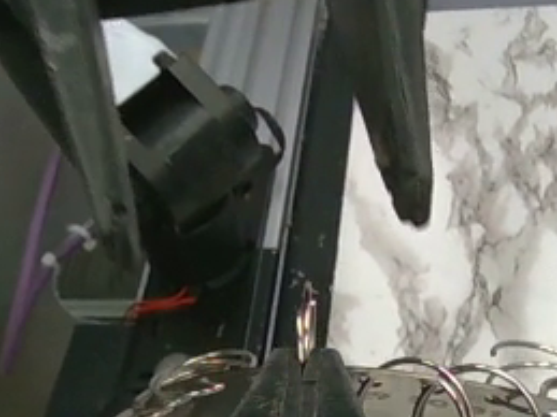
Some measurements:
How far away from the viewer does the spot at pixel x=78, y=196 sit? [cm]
Its depth is about 62.4 cm.
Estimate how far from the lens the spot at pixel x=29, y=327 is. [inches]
21.8 in, roughly.
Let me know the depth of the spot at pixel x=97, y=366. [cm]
That's 52.2 cm.
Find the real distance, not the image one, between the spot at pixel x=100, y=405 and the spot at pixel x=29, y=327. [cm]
It's about 8.4 cm.
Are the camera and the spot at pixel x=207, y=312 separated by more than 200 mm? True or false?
True
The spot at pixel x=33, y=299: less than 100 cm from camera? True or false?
True
